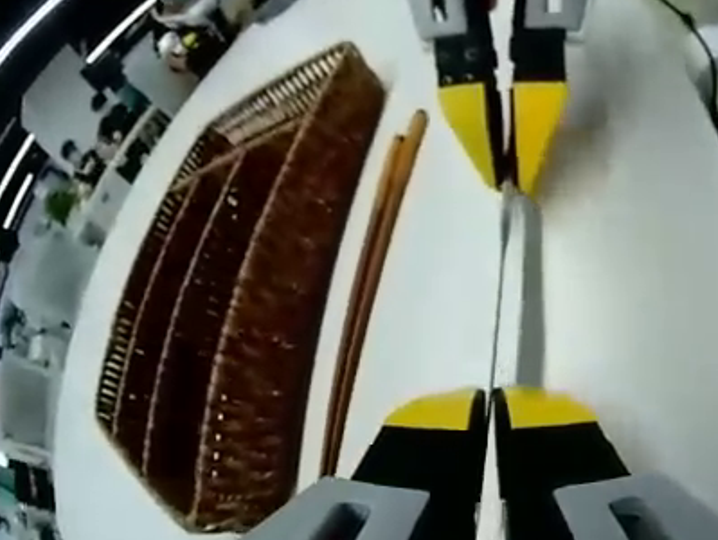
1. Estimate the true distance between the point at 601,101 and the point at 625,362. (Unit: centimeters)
14.7cm
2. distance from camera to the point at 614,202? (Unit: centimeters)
13.5cm
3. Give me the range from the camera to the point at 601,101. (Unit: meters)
0.163m
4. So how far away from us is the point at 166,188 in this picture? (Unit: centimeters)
55.5cm
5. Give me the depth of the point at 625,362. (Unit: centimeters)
10.6cm
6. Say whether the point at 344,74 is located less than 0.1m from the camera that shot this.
Nope
